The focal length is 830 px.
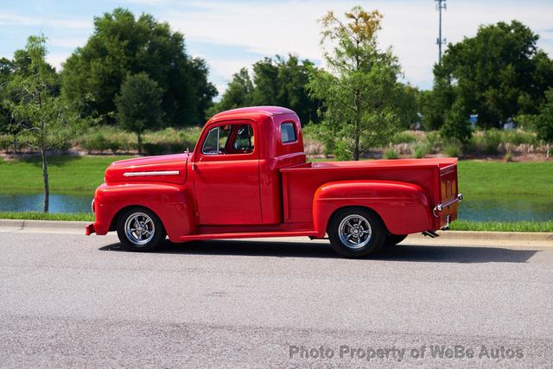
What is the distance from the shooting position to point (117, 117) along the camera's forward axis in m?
52.7

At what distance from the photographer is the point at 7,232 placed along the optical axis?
14.1 metres

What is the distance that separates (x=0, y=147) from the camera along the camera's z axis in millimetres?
48594

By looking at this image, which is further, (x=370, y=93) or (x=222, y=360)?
(x=370, y=93)

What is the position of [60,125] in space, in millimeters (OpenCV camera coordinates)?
(-6589, -1796, 25281)

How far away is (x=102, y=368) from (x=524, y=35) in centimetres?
6331

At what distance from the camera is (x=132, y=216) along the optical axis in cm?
1184

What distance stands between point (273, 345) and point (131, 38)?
62.3 metres

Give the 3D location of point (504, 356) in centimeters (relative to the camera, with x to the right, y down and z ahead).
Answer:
(171, 129, 623)

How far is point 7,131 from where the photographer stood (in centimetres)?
4659

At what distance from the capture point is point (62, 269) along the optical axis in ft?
34.0

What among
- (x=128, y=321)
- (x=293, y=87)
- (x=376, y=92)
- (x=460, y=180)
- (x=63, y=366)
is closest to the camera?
(x=63, y=366)

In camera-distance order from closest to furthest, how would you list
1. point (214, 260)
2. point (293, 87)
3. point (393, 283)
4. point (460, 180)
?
point (393, 283), point (214, 260), point (460, 180), point (293, 87)

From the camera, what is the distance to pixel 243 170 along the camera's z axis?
1123 centimetres

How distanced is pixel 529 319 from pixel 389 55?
19.7 meters

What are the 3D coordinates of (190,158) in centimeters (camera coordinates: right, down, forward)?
(-121, -37, 1165)

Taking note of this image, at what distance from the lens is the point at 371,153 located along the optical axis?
40.5 m

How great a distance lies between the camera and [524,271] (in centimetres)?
952

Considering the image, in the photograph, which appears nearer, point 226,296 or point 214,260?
point 226,296

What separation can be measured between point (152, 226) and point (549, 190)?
24.2 metres

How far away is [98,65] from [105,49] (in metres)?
3.15

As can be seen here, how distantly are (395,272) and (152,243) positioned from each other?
3731 millimetres

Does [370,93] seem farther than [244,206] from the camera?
Yes
